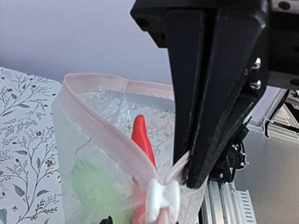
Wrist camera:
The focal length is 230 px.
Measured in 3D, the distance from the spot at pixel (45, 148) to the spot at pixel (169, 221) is 45 centimetres.
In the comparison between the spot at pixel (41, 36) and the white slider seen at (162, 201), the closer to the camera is the white slider seen at (162, 201).
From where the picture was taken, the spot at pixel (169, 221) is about 8 centimetres away.
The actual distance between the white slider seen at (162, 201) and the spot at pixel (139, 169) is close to 2 centimetres.
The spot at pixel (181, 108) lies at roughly 10 centimetres from the camera.
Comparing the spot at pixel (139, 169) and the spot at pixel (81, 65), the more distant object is the spot at pixel (81, 65).
